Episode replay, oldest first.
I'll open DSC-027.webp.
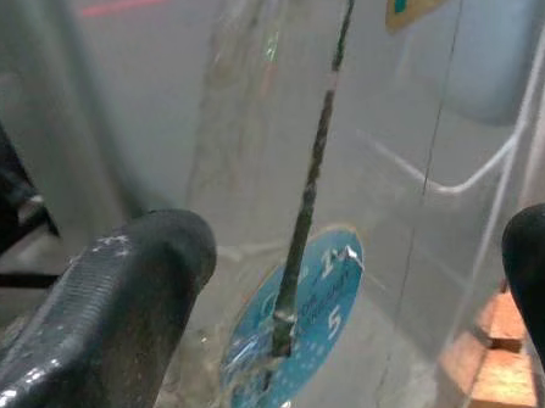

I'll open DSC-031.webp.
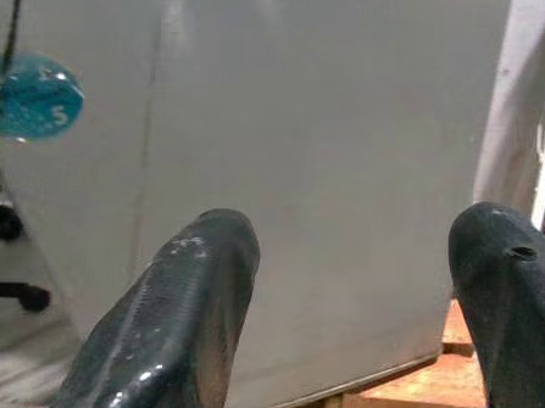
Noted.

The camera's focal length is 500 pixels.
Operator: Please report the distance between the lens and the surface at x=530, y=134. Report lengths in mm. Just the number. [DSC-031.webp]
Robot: 962
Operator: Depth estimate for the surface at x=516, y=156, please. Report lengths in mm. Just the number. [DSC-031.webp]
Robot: 993
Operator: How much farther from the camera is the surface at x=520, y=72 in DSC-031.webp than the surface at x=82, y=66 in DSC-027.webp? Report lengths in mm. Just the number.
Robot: 815
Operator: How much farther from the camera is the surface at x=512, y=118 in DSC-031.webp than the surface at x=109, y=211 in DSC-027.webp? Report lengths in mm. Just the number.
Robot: 850
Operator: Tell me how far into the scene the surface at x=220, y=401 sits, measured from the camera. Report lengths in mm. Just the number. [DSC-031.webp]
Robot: 78
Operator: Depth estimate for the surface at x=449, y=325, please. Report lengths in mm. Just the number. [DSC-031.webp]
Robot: 791
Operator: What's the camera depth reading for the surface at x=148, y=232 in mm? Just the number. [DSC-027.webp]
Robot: 81
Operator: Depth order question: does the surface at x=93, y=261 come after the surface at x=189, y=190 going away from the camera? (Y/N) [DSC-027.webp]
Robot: N.
